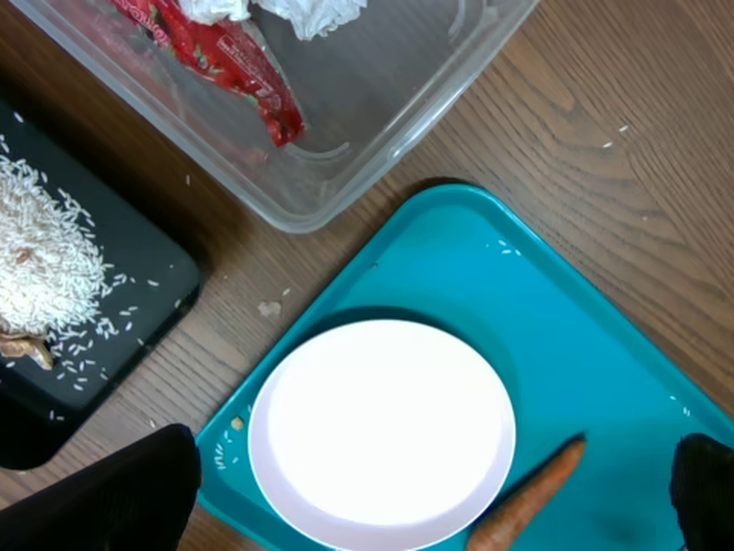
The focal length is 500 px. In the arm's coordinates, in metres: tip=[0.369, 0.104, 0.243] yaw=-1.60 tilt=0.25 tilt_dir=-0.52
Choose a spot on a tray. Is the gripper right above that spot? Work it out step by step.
Tray: pixel (454, 270)
Spot straight below the gripper: (392, 242)
Gap right in the picture ~ 0.044 m
Gap up in the picture ~ -0.020 m
Picture right, in the arm's axes = (cos(yaw), sin(yaw)) = (cos(-1.60), sin(-1.60)) = (-0.029, -1.000)
Picture up, in the arm's axes = (-sin(yaw), cos(yaw)) = (1.000, -0.029)
Move = gap right * picture right + gap up * picture up = 0.044 * (-0.029, -1.000) + (-0.020) * (1.000, -0.029) = (-0.021, -0.043) m
Target = tip + move = (0.369, 0.104) + (-0.021, -0.043) = (0.348, 0.061) m
Length of the move = sqrt((-0.021)**2 + (-0.043)**2) = 0.048 m
Lined up (within 0.02 m)? 0.048 >= 0.02, so no
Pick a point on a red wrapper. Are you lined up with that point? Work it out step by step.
Red wrapper: pixel (216, 48)
Spot straight below the gripper: (392, 242)
Gap right in the picture ~ -0.094 m
Gap up in the picture ~ 0.111 m
Picture right, in the arm's axes = (cos(yaw), sin(yaw)) = (cos(-1.60), sin(-1.60)) = (-0.029, -1.000)
Picture up, in the arm's axes = (-sin(yaw), cos(yaw)) = (1.000, -0.029)
Move = gap right * picture right + gap up * picture up = -0.094 * (-0.029, -1.000) + 0.111 * (1.000, -0.029) = (0.114, 0.091) m
Target = tip + move = (0.369, 0.104) + (0.114, 0.091) = (0.483, 0.195) m
Length of the move = sqrt(0.114**2 + 0.091**2) = 0.146 m
Lined up (within 0.02 m)? 0.146 >= 0.02, so no
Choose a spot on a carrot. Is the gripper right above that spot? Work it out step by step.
Carrot: pixel (535, 489)
Spot straight below the gripper: (392, 242)
Gap right in the picture ~ 0.108 m
Gap up in the picture ~ -0.189 m
Picture right, in the arm's axes = (cos(yaw), sin(yaw)) = (cos(-1.60), sin(-1.60)) = (-0.029, -1.000)
Picture up, in the arm's axes = (-sin(yaw), cos(yaw)) = (1.000, -0.029)
Move = gap right * picture right + gap up * picture up = 0.108 * (-0.029, -1.000) + (-0.189) * (1.000, -0.029) = (-0.192, -0.103) m
Target = tip + move = (0.369, 0.104) + (-0.192, -0.103) = (0.177, 0.001) m
Length of the move = sqrt((-0.192)**2 + (-0.103)**2) = 0.218 m
Lined up (within 0.02 m)? 0.218 >= 0.02, so no
